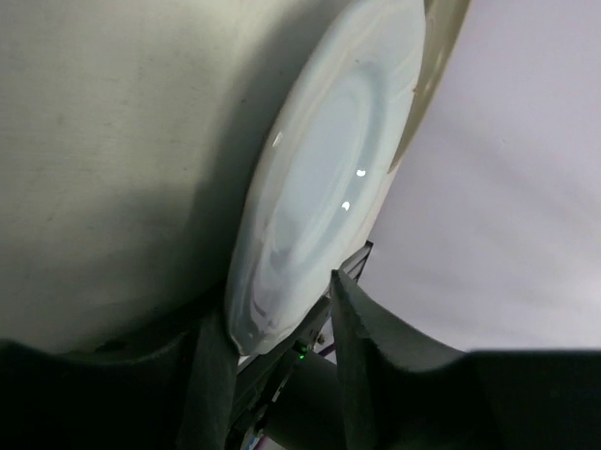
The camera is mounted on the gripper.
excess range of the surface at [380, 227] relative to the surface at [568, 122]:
9.7 cm
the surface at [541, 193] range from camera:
43.3 cm
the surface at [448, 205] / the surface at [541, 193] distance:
10.1 cm
